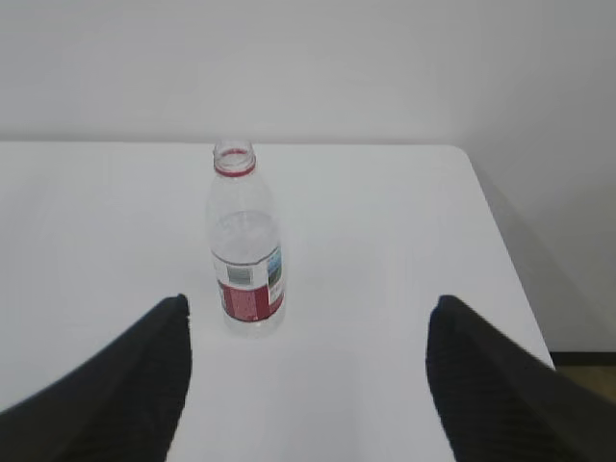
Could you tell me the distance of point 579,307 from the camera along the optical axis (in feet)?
3.27

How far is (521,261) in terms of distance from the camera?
0.90 metres

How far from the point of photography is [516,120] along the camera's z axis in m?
0.69

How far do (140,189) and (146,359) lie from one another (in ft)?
1.84

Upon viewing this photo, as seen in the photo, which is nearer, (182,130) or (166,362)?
(166,362)

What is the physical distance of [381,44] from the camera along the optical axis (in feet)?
2.00

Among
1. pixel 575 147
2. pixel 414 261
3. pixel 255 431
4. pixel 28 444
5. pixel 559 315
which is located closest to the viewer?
pixel 28 444

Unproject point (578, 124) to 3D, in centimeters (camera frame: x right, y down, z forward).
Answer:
(38.8, -12.8, 68.8)

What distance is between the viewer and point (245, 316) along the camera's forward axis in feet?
1.43

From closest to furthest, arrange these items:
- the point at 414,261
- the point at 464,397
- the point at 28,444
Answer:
the point at 28,444, the point at 464,397, the point at 414,261

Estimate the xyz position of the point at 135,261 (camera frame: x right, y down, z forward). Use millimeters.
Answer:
(-197, 54, 535)

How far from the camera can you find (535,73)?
63.5cm

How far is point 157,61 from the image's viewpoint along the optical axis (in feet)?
2.04

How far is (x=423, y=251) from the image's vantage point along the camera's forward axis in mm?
552

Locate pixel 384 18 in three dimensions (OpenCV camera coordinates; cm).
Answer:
(9.2, -24.0, 58.6)

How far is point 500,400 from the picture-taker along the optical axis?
0.277ft

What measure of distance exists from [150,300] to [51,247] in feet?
0.48

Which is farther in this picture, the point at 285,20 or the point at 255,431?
the point at 285,20

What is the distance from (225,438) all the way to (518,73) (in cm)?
56.4

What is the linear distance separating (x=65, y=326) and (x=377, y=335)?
0.31 meters

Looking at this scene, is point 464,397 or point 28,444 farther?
point 464,397

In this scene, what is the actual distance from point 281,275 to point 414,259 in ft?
0.60

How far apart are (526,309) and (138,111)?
0.56 meters
